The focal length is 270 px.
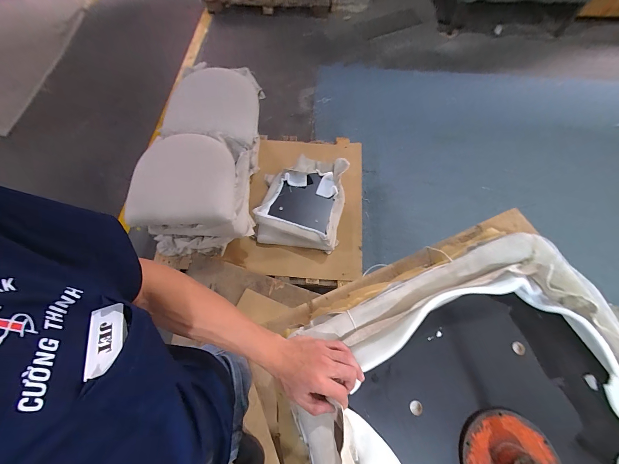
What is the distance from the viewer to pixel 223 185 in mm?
1374

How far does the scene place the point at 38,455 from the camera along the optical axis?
151 millimetres

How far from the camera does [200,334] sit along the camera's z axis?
0.39m

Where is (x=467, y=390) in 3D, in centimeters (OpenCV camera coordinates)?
(27.3, 27.5, 46.3)

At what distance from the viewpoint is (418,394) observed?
0.46m

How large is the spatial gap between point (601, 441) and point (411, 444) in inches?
12.10

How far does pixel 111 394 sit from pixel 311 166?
156.3cm

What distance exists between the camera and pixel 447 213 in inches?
80.34

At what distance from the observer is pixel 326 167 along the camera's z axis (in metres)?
1.71

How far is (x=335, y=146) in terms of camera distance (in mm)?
1925

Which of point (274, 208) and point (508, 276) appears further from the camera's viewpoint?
point (274, 208)

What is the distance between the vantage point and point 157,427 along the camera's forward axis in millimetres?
242

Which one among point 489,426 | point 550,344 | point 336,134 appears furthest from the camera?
point 336,134

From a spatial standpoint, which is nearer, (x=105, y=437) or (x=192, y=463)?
(x=105, y=437)

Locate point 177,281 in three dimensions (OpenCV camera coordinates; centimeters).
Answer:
(-18.4, 7.0, 37.5)

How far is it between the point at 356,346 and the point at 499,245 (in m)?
0.36

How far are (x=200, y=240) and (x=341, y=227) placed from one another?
80.8 cm

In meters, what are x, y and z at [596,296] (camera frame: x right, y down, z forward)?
(0.532, 0.119, 0.497)

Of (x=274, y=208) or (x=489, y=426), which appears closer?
(x=489, y=426)

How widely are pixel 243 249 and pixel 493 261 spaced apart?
4.280ft

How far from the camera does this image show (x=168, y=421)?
260mm

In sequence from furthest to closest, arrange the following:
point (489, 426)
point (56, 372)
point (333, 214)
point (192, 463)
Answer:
point (333, 214) → point (489, 426) → point (192, 463) → point (56, 372)

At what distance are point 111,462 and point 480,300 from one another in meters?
0.57
